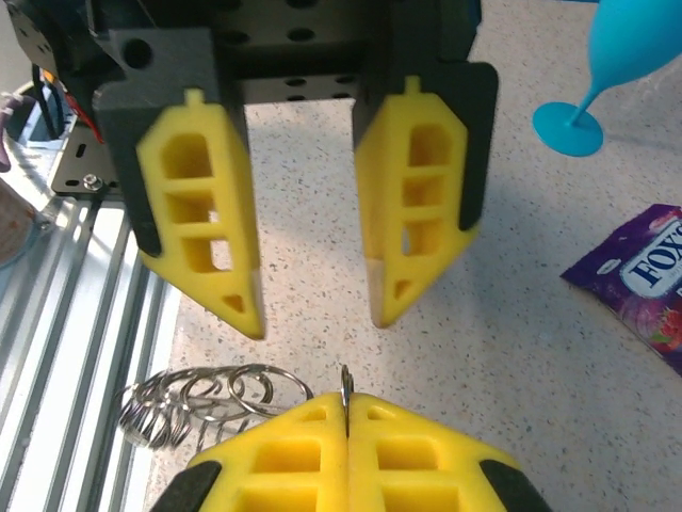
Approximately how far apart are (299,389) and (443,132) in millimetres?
233

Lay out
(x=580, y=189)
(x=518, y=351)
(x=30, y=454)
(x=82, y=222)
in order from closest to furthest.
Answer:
(x=30, y=454), (x=518, y=351), (x=82, y=222), (x=580, y=189)

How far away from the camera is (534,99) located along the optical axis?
0.45 metres

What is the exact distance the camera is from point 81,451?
264 millimetres

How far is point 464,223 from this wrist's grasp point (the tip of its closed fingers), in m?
0.06

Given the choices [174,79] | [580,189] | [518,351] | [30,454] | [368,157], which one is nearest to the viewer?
[174,79]

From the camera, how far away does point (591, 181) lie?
40.1cm

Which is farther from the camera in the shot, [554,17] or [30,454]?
[554,17]

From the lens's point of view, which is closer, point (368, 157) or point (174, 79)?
point (174, 79)

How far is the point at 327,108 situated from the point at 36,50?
9.37 inches

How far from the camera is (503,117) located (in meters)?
0.43

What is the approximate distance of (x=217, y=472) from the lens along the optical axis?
0.199 feet

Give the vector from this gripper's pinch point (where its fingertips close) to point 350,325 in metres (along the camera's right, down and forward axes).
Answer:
(0.004, 0.015, 0.223)

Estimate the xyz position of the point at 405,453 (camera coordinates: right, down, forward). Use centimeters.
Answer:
(1.1, 3.3, 7.2)

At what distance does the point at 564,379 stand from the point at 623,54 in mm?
259

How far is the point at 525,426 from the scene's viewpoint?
291 millimetres

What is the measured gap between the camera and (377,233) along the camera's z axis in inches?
4.57

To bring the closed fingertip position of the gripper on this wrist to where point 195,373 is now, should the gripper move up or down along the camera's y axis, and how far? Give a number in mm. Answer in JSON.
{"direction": "down", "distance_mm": 45}

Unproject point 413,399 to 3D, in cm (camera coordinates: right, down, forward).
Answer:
(5.0, 9.8, 29.4)

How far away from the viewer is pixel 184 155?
0.323 feet

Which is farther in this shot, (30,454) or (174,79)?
(30,454)

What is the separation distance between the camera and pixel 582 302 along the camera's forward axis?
34.0 centimetres

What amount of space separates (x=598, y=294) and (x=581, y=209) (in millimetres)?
93

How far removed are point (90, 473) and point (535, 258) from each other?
364 mm

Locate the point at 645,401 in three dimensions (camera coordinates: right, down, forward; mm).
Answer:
(224, 105, 306)

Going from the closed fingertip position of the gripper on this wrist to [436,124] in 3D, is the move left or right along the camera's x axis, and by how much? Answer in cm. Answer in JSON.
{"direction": "right", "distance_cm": 2.1}
